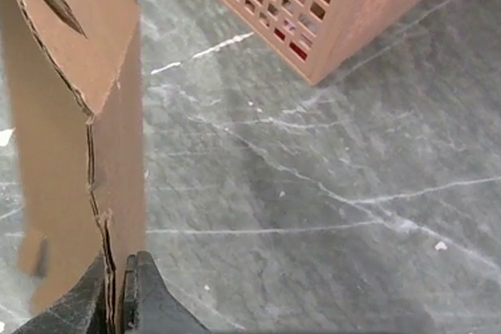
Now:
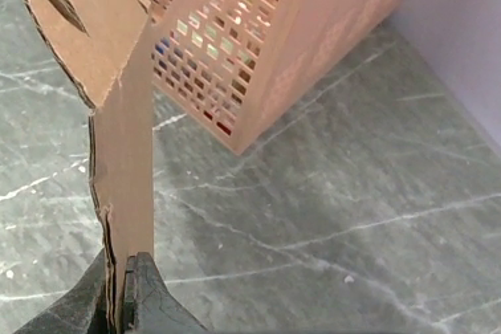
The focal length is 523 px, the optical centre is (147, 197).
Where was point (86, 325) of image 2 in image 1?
on the gripper
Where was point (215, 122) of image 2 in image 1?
[288, 43]
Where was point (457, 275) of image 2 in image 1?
out of view
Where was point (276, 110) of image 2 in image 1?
[367, 30]
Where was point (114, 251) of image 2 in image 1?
on the gripper
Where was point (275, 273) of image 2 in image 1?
[347, 232]
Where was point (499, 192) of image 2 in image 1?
out of view
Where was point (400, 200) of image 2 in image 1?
out of view
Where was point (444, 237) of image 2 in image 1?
out of view
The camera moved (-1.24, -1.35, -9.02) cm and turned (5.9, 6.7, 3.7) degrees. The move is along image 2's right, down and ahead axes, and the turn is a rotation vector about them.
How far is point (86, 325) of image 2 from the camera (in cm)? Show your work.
Same point in image 1: it moves with the camera, so can't triangulate
Depth ≈ 9.0 cm
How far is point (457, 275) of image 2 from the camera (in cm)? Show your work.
Same point in image 1: out of view, so can't triangulate
Depth ≈ 56.2 cm
